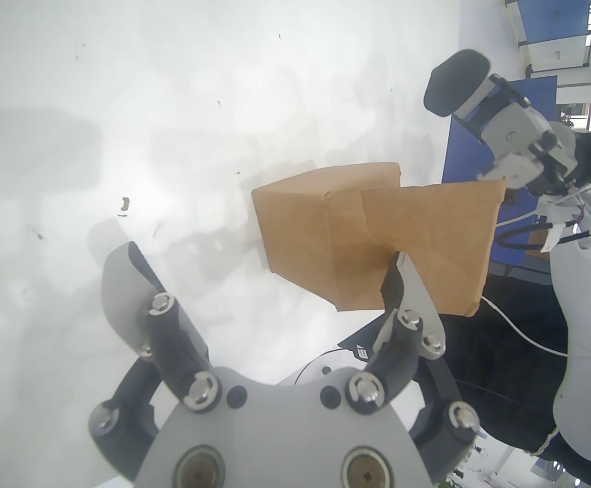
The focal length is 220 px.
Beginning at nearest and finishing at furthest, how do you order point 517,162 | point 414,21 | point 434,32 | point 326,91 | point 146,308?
point 146,308
point 517,162
point 326,91
point 414,21
point 434,32

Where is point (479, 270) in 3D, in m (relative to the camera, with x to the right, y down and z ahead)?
(0.097, 0.013, 0.108)

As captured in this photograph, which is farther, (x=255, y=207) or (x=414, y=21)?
(x=414, y=21)

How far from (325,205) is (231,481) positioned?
106 mm

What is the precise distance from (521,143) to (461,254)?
0.146 metres

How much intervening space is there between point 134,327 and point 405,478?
8.5 centimetres

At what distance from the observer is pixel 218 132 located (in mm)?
151

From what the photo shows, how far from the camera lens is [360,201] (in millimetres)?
116

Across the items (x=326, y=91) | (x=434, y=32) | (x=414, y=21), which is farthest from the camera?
(x=434, y=32)

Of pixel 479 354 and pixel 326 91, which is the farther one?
pixel 479 354

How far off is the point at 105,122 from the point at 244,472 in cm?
16.1

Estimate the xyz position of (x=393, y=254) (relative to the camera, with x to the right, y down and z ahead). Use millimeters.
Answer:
(59, 6, 123)

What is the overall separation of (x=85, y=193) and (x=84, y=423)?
0.152 metres

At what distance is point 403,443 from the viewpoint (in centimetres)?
4.9

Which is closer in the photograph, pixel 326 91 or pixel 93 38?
pixel 93 38

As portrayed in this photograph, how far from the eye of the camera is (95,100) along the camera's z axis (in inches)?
4.25

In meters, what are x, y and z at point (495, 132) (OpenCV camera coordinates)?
(0.188, -0.101, 0.185)

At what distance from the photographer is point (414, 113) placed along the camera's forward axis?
1.016 ft

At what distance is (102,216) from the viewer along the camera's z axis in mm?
122

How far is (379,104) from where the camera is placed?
25.4cm

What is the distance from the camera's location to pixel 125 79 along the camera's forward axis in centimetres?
11.3

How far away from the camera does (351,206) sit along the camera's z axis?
11.7cm

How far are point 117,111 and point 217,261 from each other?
0.365 feet
